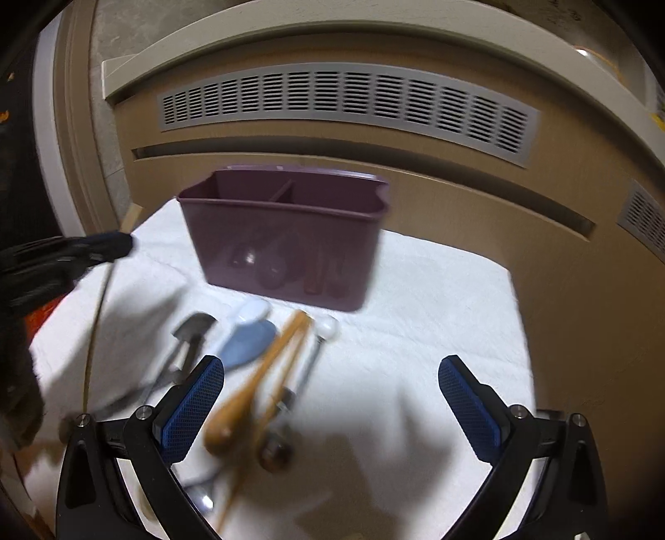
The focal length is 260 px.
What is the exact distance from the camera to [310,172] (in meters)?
0.234

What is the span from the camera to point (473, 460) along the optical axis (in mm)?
136

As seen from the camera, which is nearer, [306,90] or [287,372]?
[287,372]

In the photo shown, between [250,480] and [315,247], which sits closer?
[250,480]

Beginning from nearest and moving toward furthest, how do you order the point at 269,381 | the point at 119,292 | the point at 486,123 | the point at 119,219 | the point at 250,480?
the point at 250,480 < the point at 269,381 < the point at 486,123 < the point at 119,292 < the point at 119,219

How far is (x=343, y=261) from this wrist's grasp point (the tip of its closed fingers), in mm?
87

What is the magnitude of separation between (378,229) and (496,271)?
22.4 cm

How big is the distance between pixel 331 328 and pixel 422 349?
0.084 meters

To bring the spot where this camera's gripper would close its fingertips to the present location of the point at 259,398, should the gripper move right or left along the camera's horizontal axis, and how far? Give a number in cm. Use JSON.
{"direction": "left", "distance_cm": 5.5}

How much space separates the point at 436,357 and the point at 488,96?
0.943 feet

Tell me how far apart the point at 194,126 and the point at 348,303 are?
0.385m

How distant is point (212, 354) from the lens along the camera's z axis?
20.0 cm

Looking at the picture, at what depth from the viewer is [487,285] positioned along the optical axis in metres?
0.275

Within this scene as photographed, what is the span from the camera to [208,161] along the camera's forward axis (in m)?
0.373

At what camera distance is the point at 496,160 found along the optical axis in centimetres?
23.3

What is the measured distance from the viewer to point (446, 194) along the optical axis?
0.287m

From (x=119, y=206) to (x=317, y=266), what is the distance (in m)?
0.612

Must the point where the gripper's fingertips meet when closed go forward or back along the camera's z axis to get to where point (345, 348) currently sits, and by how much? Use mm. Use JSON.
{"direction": "forward", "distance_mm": 83}

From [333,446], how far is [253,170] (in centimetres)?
26.2

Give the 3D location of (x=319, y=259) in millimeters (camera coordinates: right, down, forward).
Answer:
(-9, -18, 202)

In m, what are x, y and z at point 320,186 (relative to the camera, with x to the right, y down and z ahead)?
(-0.010, -0.094, 0.239)

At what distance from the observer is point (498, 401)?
0.067m

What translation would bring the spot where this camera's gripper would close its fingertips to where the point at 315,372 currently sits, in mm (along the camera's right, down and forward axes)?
(-14, 36, 66)

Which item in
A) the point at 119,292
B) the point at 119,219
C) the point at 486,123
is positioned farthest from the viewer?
the point at 119,219

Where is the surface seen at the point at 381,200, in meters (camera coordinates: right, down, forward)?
(0.040, -0.065, 0.192)

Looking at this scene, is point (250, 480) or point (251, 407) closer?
point (250, 480)

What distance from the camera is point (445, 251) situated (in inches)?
12.56
